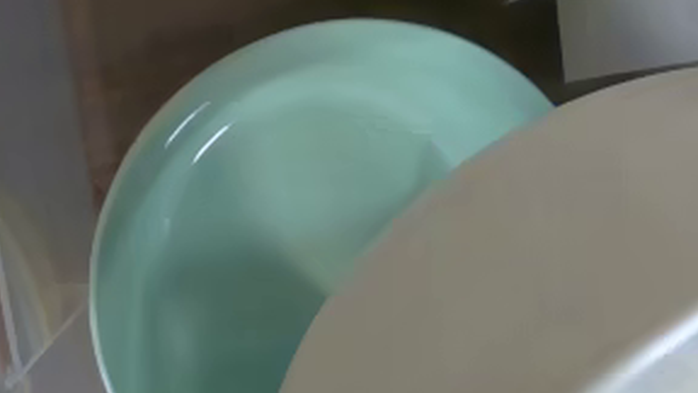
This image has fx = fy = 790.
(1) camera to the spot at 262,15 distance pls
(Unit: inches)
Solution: approximately 8.9 inches
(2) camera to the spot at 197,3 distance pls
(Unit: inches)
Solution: approximately 8.8 inches
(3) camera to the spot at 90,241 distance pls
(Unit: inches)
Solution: approximately 8.9 inches
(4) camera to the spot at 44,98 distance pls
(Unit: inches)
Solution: approximately 8.5 inches
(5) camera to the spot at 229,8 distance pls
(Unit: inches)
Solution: approximately 8.8 inches
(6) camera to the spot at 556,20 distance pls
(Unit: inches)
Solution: approximately 9.6 inches
